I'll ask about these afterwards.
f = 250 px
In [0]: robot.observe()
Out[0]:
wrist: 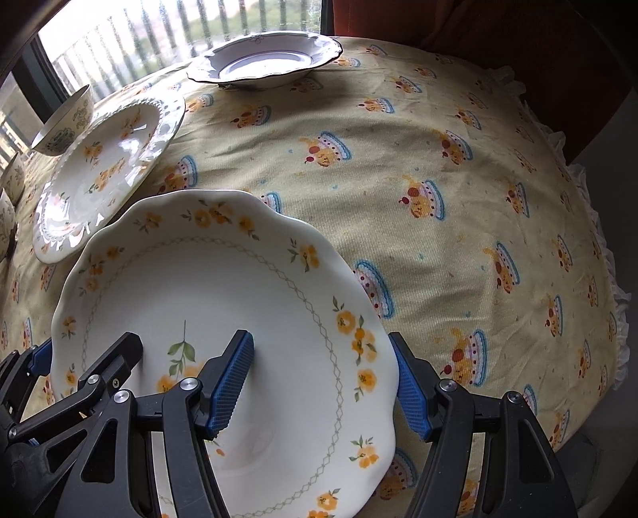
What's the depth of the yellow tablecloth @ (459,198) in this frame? Approximately 16.2 cm
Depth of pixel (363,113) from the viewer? Approximately 18.5 cm
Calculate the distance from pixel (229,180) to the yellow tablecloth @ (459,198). Approximately 17.3 cm
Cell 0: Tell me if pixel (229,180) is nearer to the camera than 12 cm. No
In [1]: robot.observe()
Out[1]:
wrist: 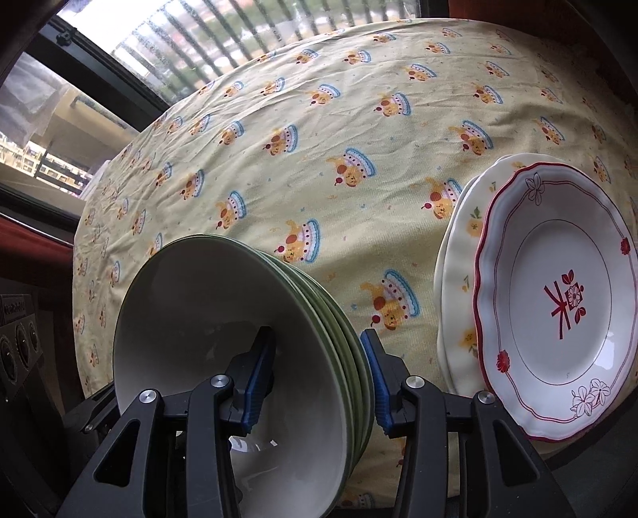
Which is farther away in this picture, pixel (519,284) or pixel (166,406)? Pixel (519,284)
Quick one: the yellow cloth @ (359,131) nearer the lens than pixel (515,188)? No
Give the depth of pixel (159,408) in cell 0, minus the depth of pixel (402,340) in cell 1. -9.5 cm
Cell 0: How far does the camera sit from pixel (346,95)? Approximately 19.9 cm
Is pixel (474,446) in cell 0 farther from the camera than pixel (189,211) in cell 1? No
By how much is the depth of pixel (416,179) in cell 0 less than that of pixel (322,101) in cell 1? 5.3 cm
